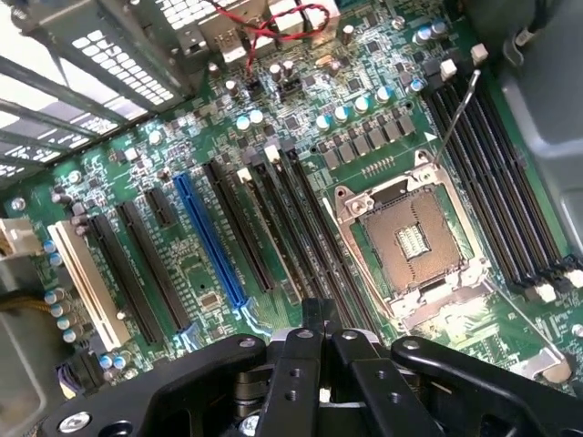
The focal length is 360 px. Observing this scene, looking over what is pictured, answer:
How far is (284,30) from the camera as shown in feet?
0.66

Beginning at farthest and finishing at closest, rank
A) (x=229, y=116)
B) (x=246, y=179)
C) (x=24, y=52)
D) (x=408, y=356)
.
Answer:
(x=229, y=116)
(x=246, y=179)
(x=24, y=52)
(x=408, y=356)

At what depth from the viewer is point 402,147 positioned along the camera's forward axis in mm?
227

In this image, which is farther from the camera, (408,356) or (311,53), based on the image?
(311,53)

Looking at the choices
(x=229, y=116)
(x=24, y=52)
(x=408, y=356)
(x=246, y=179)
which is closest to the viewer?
(x=408, y=356)

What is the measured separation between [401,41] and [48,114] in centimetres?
20.5

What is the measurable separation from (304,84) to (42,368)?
0.24 meters

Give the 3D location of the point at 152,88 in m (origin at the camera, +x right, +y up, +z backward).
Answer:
(-0.075, 0.073, -0.194)

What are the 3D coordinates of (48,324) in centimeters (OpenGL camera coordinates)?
(-15.7, -6.6, -23.0)

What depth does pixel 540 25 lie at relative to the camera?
0.18m

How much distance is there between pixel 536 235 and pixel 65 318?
0.31m

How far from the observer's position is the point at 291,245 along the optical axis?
9.01 inches

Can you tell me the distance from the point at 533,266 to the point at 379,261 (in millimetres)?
99

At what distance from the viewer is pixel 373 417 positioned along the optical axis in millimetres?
73

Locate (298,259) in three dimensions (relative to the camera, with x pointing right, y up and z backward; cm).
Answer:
(0.5, -2.4, -22.9)

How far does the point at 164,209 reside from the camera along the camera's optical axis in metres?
0.22

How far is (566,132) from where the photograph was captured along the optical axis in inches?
7.76

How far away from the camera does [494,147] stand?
222mm

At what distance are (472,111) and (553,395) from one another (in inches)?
7.26

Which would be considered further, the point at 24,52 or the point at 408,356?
the point at 24,52

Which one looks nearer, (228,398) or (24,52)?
(228,398)

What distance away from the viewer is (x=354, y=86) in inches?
8.91

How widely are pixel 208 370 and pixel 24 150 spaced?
7.15 inches
